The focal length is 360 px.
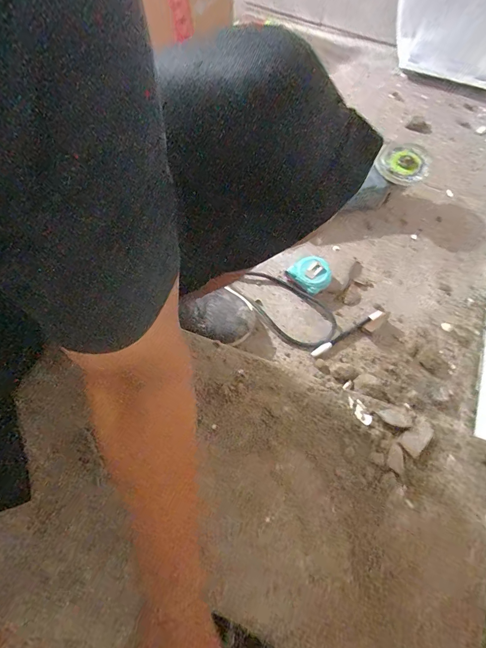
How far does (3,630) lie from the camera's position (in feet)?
1.221

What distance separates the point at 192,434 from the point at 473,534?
0.364 m

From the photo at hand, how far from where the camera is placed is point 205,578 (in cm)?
41.7

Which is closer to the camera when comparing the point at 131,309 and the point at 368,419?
the point at 131,309

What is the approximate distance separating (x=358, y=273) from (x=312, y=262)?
3.88 inches

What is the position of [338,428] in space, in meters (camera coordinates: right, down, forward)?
(0.126, 0.138, 0.474)

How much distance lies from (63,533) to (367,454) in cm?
38.7

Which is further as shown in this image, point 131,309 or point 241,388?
point 241,388

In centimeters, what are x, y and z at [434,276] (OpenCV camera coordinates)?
(34.9, -8.7, 66.0)

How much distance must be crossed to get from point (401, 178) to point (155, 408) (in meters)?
0.592

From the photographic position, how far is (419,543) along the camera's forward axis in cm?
43.2

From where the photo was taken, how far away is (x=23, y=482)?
0.415 meters

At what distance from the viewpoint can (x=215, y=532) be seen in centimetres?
43.2

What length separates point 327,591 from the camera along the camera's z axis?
0.407 meters

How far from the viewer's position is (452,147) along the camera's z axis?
777 mm

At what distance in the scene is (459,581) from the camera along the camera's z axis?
0.417m

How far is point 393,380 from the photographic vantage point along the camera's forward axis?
586mm

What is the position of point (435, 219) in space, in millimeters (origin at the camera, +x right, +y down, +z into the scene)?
(372, -201, 701)

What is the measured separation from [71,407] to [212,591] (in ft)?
0.904

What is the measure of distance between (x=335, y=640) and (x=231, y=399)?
28.7 cm
